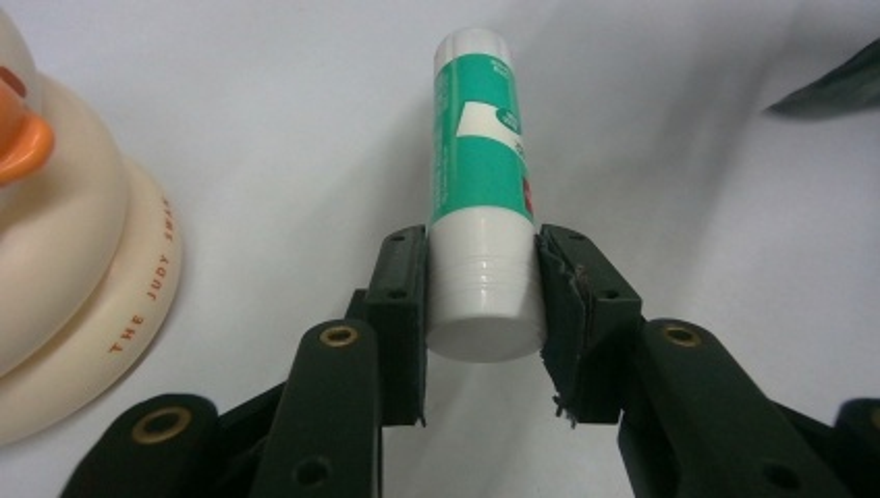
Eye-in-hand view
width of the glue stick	2.0 cm.
